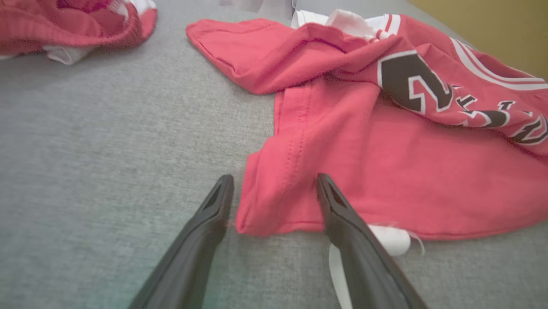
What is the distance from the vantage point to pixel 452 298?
9.3 centimetres

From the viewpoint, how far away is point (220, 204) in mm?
82

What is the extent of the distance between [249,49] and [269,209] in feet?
0.479

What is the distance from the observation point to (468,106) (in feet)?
0.616

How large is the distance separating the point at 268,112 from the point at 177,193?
0.248 feet

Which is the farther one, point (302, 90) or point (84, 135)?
point (302, 90)

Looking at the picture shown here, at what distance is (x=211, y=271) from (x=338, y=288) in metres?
0.053

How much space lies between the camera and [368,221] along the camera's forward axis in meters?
0.100

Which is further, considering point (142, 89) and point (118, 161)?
point (142, 89)

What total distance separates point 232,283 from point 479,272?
0.123 m

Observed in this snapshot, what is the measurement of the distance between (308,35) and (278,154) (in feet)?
0.364

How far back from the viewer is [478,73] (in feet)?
0.768

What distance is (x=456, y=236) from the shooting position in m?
0.107

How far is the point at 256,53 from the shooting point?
17.5cm

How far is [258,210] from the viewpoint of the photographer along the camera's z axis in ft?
0.302

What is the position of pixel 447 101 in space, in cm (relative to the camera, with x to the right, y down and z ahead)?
(13.0, -4.7, 15.3)

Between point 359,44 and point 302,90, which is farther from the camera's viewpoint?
point 359,44

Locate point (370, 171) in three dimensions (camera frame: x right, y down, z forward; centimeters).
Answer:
(5.5, 0.4, 12.0)

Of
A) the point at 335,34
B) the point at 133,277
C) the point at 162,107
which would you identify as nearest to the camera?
the point at 133,277

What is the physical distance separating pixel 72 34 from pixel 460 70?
0.356 metres

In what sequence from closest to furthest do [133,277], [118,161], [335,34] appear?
[133,277] → [118,161] → [335,34]

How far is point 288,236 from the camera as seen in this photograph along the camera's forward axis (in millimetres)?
96

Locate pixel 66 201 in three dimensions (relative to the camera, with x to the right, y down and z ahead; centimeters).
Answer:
(-9.0, 1.6, 8.6)
